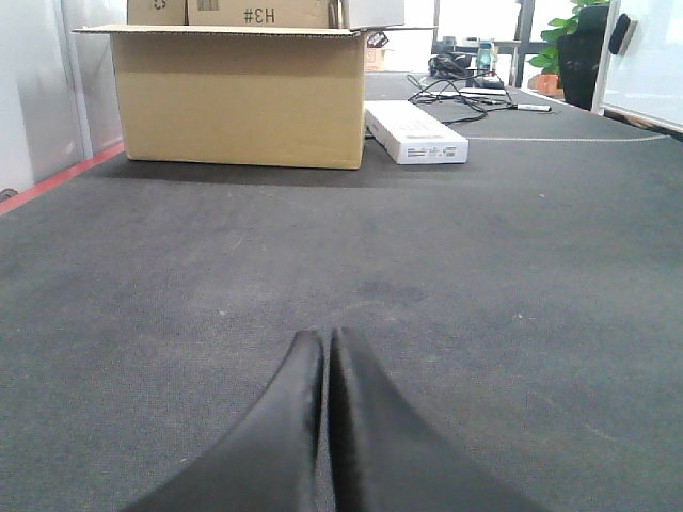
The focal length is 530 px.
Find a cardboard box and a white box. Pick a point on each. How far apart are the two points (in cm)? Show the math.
Cardboard box: at (221, 95), depth ≈ 96.1 cm
White box: at (411, 136), depth ≈ 107.1 cm
Gap in the image plane ≈ 36.6 cm
Depth gap = 107.1 − 96.1 = 11.0 cm
Total distance = √(gap in the image plane² + depth gap²) = √(36.6² + 11.0²) = 38.2 cm
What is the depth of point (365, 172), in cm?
98.4
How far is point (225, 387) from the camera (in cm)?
39.3
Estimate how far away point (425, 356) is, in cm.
43.0
